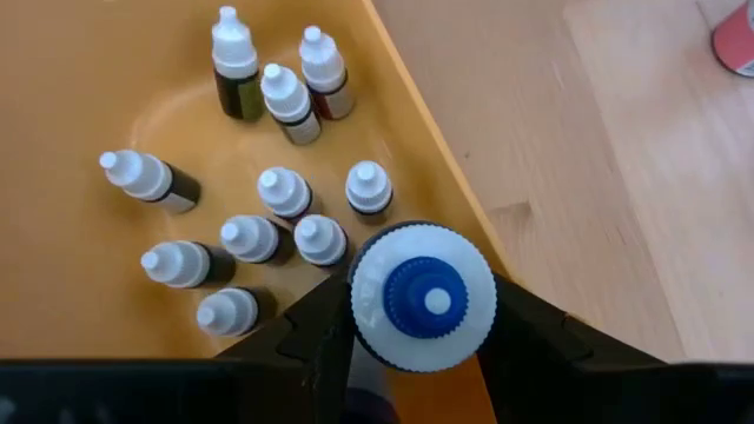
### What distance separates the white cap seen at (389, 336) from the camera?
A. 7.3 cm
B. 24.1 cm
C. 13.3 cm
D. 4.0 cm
A

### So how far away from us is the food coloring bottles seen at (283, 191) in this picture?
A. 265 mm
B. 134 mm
B

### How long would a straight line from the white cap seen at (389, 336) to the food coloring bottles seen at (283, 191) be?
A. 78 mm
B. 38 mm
A

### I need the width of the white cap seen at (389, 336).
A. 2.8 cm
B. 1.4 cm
A

